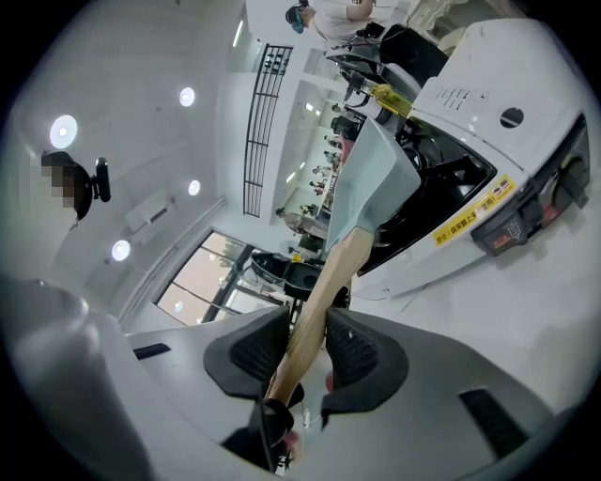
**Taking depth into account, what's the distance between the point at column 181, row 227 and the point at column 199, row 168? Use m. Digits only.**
2.20

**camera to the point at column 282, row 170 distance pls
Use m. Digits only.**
4.54

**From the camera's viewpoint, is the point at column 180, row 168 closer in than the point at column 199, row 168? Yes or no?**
Yes.

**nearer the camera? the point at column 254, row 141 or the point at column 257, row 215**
point at column 254, row 141

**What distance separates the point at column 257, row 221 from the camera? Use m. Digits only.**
5.53

